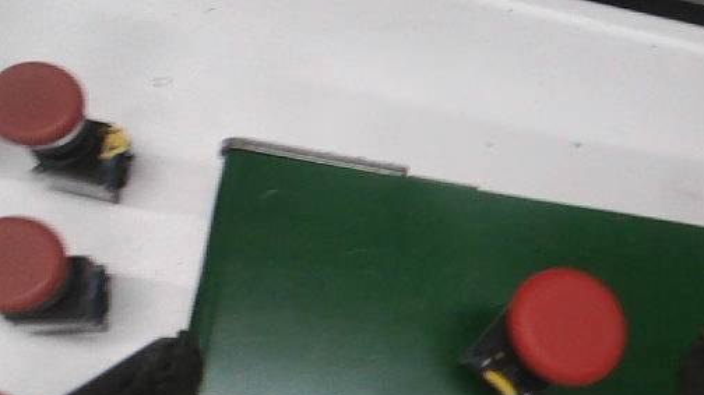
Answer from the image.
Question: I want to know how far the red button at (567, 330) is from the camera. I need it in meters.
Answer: 0.221 meters

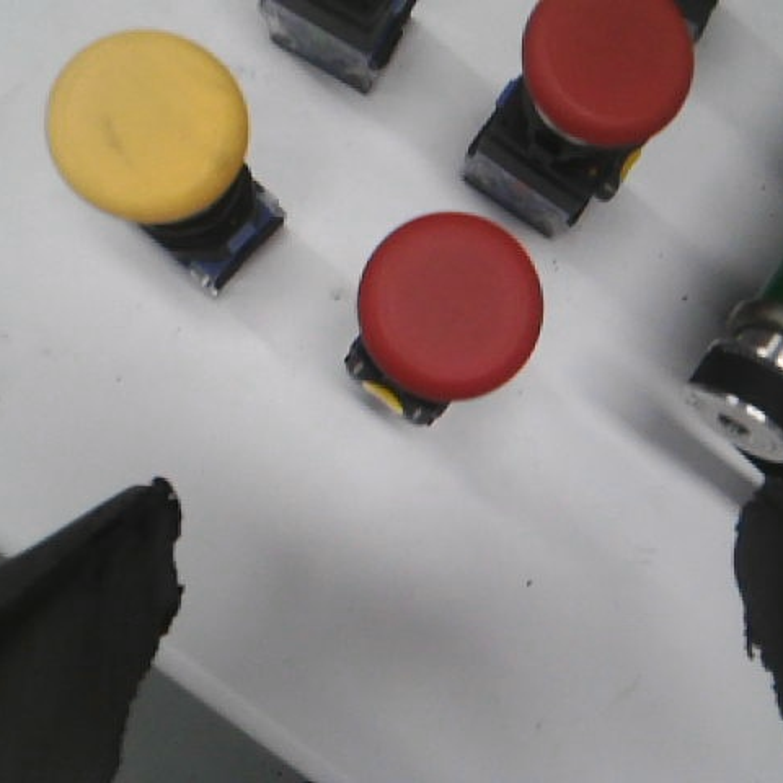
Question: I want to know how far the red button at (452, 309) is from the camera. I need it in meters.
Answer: 0.161 meters

